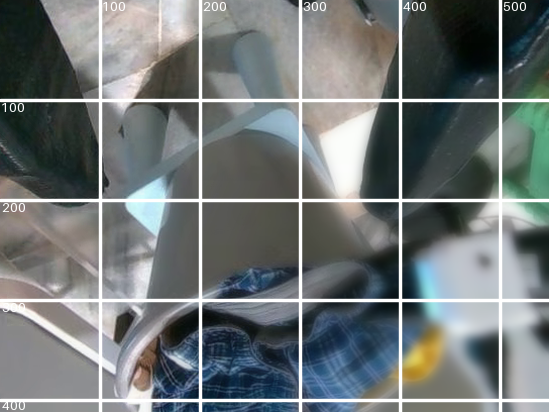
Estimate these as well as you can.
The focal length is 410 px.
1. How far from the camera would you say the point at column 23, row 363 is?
23.8 in
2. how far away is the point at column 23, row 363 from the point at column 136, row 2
24.2 in
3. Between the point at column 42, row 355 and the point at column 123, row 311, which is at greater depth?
the point at column 123, row 311
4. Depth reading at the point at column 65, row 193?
3.5 in
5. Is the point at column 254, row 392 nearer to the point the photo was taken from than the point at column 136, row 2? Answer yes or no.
yes
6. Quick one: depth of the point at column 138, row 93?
31.6 in
